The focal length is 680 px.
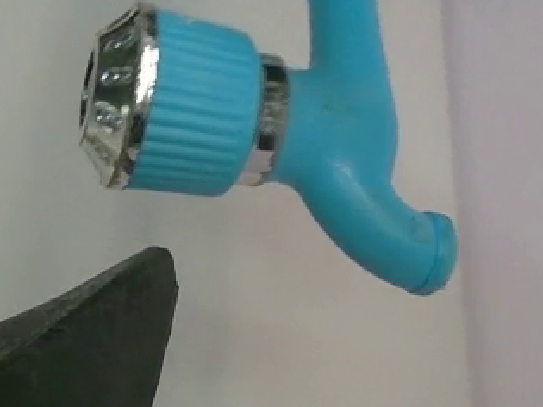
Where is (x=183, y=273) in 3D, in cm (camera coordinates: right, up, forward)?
(-5.3, -4.3, 43.7)

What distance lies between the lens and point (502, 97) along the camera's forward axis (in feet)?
2.73

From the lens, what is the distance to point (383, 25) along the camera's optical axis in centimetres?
75.1

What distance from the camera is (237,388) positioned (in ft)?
1.49

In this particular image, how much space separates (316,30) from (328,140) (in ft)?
0.12

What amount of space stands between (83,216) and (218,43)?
27.0 cm

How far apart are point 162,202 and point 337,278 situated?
19.3cm

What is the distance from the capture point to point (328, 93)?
0.495ft

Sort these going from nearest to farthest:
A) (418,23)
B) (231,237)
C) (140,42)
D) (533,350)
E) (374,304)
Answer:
(140,42) < (231,237) < (374,304) < (533,350) < (418,23)

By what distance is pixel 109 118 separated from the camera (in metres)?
0.13

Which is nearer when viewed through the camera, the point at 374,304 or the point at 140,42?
the point at 140,42

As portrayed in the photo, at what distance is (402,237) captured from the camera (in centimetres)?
14.9

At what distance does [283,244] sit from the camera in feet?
1.71

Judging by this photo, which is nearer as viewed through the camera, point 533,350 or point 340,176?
point 340,176

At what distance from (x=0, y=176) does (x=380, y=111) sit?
25.6 cm

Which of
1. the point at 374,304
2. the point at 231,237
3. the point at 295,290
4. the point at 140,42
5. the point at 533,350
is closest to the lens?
the point at 140,42

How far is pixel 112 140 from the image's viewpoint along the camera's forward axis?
0.13 meters

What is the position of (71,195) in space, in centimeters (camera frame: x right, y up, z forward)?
(-10.6, 0.5, 38.6)

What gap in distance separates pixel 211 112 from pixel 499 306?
2.323ft

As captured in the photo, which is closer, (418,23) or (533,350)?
(533,350)

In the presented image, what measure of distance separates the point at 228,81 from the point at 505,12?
2.712 feet

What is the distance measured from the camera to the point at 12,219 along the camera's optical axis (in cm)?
35.7

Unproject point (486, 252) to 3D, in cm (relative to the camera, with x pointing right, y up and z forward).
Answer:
(26.2, -6.0, 79.4)
